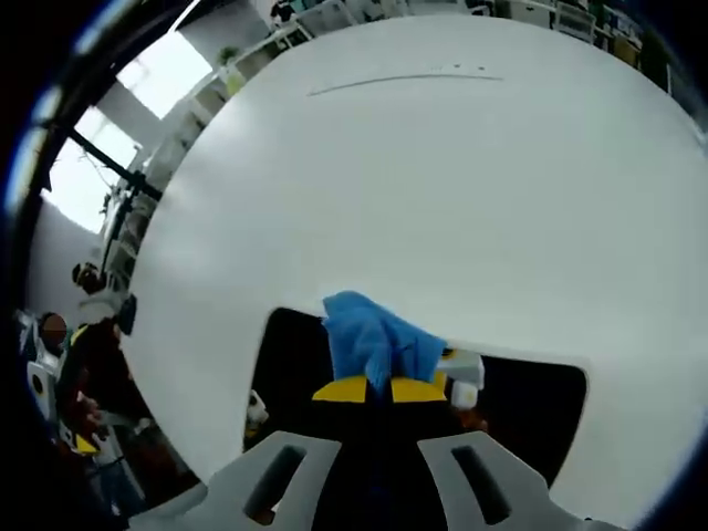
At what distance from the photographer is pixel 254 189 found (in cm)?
23.9

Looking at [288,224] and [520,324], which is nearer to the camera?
[520,324]

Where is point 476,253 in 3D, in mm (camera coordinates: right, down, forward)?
(69, -11, 139)

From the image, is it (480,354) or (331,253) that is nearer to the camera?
(480,354)

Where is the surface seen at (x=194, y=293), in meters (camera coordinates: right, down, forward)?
(-0.209, 0.027, 0.223)

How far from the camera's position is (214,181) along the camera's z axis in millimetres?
296

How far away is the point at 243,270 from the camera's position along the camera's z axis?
201 millimetres

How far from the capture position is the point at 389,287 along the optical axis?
0.495 ft

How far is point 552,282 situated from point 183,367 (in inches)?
14.37

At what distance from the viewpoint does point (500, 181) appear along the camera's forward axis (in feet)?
0.486

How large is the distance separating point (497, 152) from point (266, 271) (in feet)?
0.736

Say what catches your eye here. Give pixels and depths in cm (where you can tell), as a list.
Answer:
- white counter (443, 188): 16.2 cm
- mirror (520, 398)
- cleaning cloth (371, 337): 11.2 cm

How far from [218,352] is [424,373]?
0.625 ft

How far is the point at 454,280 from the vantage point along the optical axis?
0.139m

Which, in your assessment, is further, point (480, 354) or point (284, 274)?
point (284, 274)

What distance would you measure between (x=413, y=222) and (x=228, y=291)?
0.182m

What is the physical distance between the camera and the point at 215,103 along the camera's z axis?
8.606ft

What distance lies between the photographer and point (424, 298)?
0.465 feet
